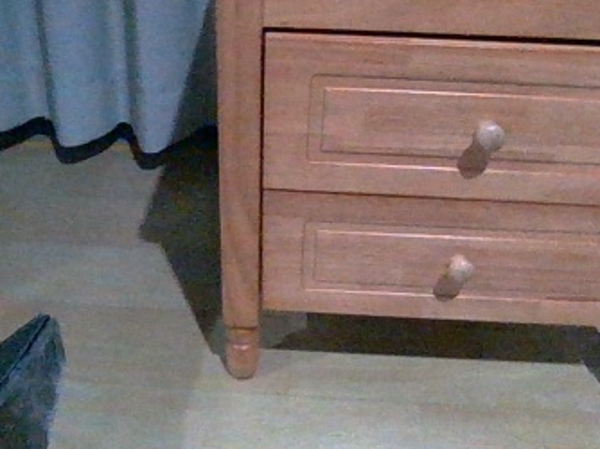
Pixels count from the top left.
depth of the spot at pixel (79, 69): 96.5 centimeters
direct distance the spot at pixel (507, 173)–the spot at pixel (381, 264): 13.7 centimeters
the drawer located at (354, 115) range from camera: 57.4 centimeters
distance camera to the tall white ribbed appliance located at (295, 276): Not visible
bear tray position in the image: Not in frame
